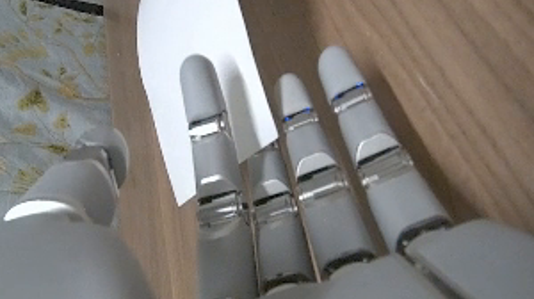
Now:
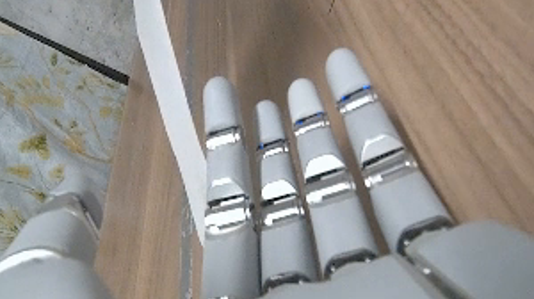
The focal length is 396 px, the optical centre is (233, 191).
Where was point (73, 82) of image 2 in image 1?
[50, 27]
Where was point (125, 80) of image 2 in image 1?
[100, 11]
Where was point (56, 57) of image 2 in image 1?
[24, 5]
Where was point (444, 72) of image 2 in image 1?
out of view
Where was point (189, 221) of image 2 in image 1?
hidden
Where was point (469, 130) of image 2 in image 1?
out of view
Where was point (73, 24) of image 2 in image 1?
out of view
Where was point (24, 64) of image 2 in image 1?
out of view
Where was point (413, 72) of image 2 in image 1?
out of view
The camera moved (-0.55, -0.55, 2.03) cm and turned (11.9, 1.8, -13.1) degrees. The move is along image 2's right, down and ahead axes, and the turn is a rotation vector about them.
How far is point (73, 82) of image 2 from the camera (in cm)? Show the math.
In image 1: (50, 27)
Lens distortion: small, but non-square pixels can throw off triangulation
Depth by eye ≈ 78.4 cm
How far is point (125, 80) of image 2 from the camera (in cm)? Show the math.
In image 1: (100, 11)
Lens distortion: small, but non-square pixels can throw off triangulation
Depth by eye ≈ 89.2 cm
